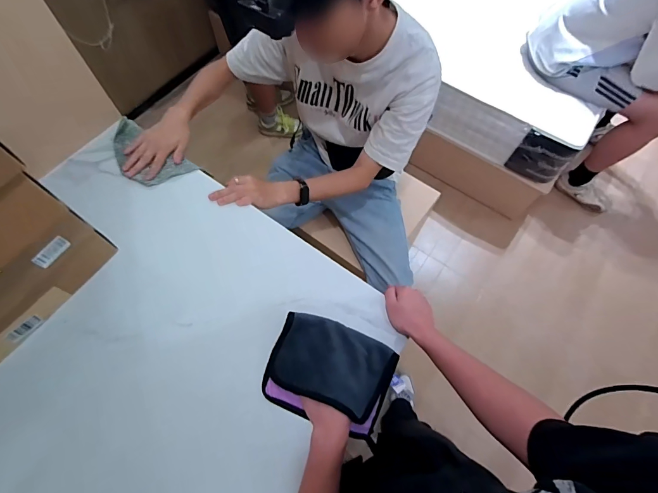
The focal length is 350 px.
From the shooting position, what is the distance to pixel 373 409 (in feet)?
1.805

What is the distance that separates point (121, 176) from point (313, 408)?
0.591 metres

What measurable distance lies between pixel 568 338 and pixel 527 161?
2.387ft

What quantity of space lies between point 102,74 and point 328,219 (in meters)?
1.329

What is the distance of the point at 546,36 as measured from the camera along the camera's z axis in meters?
1.300

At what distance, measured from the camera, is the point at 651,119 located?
4.158ft

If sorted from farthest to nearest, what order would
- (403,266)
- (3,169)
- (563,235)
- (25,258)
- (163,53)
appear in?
1. (163,53)
2. (563,235)
3. (403,266)
4. (25,258)
5. (3,169)

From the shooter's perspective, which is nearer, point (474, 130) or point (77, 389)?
point (77, 389)

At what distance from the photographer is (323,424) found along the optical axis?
1.635 ft

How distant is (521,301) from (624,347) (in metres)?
0.386

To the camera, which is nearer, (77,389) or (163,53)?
(77,389)

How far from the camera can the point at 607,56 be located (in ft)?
4.020

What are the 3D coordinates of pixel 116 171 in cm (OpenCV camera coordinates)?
(-44.1, -15.6, 72.7)

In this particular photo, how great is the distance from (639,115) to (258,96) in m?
1.543

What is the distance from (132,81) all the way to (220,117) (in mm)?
468

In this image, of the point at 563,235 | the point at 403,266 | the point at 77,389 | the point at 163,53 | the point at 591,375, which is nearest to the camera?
the point at 77,389

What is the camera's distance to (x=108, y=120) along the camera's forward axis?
30.23 inches

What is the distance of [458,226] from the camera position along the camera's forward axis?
1671mm

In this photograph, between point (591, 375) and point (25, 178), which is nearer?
point (25, 178)

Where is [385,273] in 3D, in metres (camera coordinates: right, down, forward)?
(0.158, 0.075, 0.992)

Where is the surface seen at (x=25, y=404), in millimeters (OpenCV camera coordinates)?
(-496, 259, 571)

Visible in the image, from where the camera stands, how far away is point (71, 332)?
587 millimetres

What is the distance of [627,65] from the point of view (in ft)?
3.974
